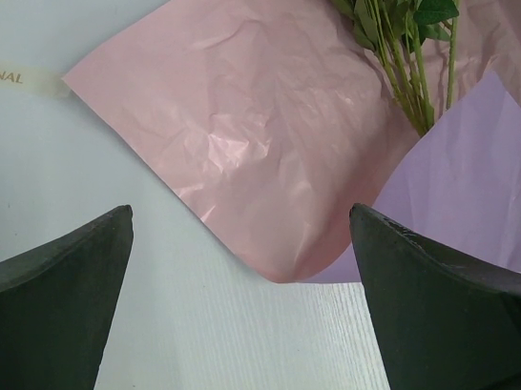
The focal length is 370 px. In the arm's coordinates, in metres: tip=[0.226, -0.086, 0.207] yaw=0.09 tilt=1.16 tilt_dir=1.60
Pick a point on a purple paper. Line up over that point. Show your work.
Purple paper: pixel (468, 189)
Going straight down, the gripper lands at: (216, 246)
Offset right in the image ≈ 0.259 m
Offset up in the image ≈ 0.058 m
Image right, in the arm's axes = (cos(yaw), sin(yaw)) = (cos(0.09), sin(0.09)) = (0.996, 0.090)
Image up, in the arm's axes = (-sin(yaw), cos(yaw)) = (-0.090, 0.996)
Move = offset right * image right + offset up * image up = 0.259 * (0.996, 0.090) + 0.058 * (-0.090, 0.996) = (0.253, 0.081) m
Goal = tip + move = (0.226, -0.086) + (0.253, 0.081) = (0.479, -0.005) m
Length of the move = sqrt(0.253^2 + 0.081^2) = 0.266 m
Lined up already (within 0.02 m)? 0.266 >= 0.02, so no
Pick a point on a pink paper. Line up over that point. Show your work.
Pink paper: pixel (243, 90)
Going straight down, the gripper lands at: (216, 246)
Offset right in the image ≈ 0.023 m
Offset up in the image ≈ 0.148 m
Image right, in the arm's axes = (cos(yaw), sin(yaw)) = (cos(0.09), sin(0.09)) = (0.996, 0.090)
Image up, in the arm's axes = (-sin(yaw), cos(yaw)) = (-0.090, 0.996)
Move = offset right * image right + offset up * image up = 0.023 * (0.996, 0.090) + 0.148 * (-0.090, 0.996) = (0.010, 0.149) m
Goal = tip + move = (0.226, -0.086) + (0.010, 0.149) = (0.236, 0.063) m
Length of the move = sqrt(0.010^2 + 0.149^2) = 0.149 m
Lined up already (within 0.02 m)? 0.149 >= 0.02, so no
